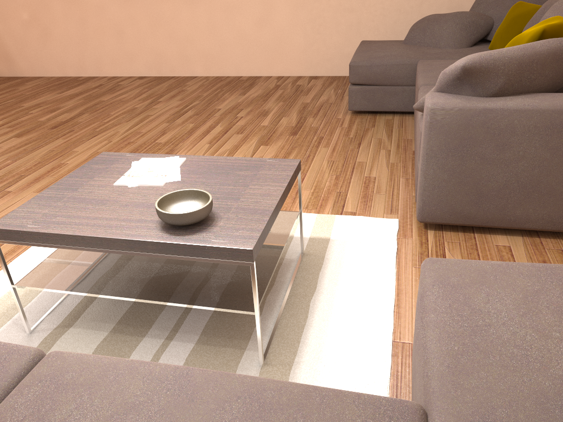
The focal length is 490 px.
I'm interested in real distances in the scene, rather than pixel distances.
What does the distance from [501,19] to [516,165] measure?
2957mm

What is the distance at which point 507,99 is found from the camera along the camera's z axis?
247cm

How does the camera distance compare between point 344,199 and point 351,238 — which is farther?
point 344,199

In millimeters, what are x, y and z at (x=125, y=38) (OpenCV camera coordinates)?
(-2267, -2506, 7066)

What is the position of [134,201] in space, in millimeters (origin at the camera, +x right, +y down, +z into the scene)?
(-630, -39, 2089)

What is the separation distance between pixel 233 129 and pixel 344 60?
2497 mm

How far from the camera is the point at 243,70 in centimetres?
688

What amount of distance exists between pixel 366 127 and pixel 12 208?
9.96 feet

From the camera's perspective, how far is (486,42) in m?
5.05

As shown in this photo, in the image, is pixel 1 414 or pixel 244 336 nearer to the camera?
pixel 1 414

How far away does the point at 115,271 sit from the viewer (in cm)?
214

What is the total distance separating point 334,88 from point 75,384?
533 cm

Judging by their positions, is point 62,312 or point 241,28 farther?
point 241,28

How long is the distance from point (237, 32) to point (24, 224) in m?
5.34

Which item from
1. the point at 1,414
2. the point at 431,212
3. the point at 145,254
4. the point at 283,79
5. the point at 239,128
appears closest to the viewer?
the point at 1,414

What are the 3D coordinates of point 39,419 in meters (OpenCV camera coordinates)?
(-0.54, 0.47, 1.09)

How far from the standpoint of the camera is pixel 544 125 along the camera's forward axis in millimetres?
2402

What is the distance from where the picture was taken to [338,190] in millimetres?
3394

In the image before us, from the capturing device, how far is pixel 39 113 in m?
5.67

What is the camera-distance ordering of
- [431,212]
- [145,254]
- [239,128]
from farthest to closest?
[239,128]
[431,212]
[145,254]

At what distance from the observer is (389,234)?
111 inches

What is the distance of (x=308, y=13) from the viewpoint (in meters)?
6.33

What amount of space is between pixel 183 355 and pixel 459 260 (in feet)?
3.82
